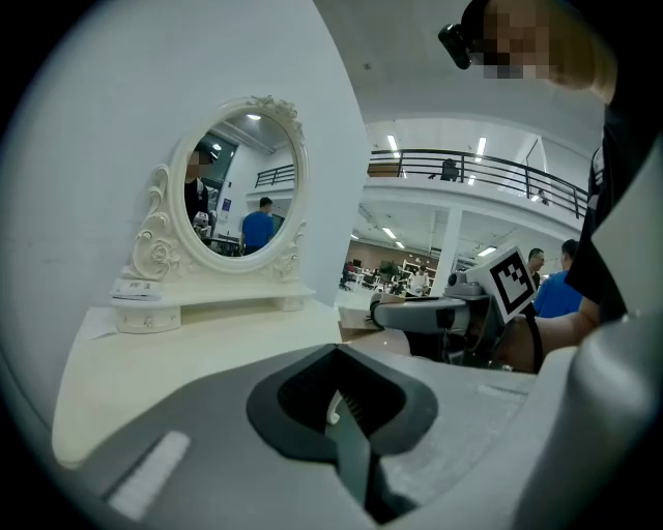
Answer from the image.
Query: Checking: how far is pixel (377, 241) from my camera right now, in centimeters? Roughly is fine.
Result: 462 centimeters
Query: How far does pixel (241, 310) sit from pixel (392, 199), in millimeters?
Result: 3213 millimeters
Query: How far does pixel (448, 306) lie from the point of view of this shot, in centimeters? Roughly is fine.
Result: 14 centimeters
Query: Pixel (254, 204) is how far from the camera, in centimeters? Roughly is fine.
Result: 56 centimeters
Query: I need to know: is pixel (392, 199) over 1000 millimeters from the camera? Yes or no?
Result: Yes
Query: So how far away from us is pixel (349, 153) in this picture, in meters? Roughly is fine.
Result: 0.94 meters
